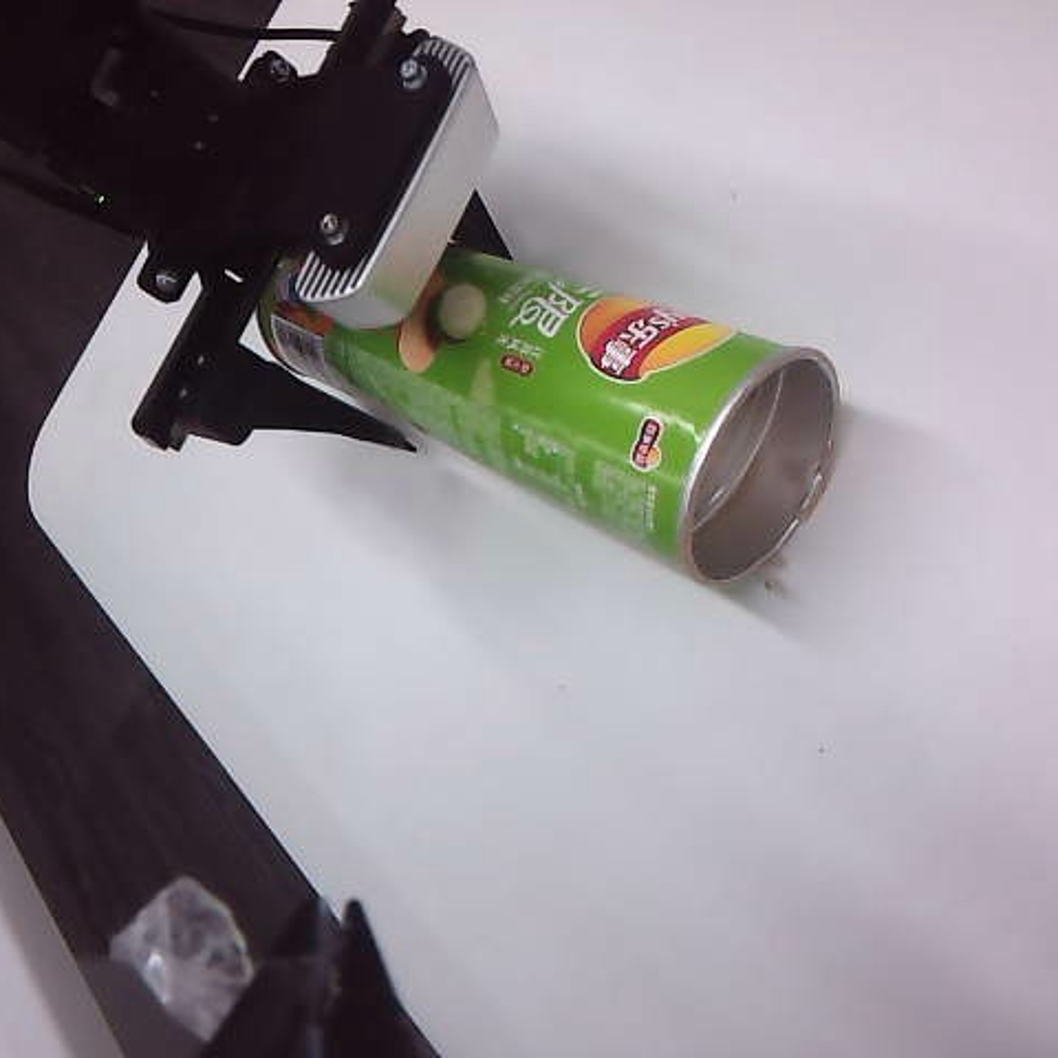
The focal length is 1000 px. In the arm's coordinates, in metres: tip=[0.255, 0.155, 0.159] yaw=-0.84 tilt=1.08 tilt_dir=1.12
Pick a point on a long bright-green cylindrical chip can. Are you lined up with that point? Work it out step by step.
Long bright-green cylindrical chip can: pixel (556, 395)
Where the gripper would land if it went straight down: (882, 952)
Offset right in the picture ≈ -0.046 m
Offset up in the picture ≈ 0.139 m
Picture right, in the arm's axes = (cos(yaw), sin(yaw)) = (cos(-0.84), sin(-0.84)) = (0.667, -0.745)
Picture up, in the arm's axes = (-sin(yaw), cos(yaw)) = (0.745, 0.667)
Move = offset right · picture right + offset up · picture up = -0.046 · (0.667, -0.745) + 0.139 · (0.745, 0.667) = (0.073, 0.127) m
New position = tip + move = (0.255, 0.155) + (0.073, 0.127) = (0.328, 0.282) m
Distance to move = √(0.073² + 0.127²) = 0.146 m
Lined up (within 0.02 m)? 0.146 ≥ 0.02, so no
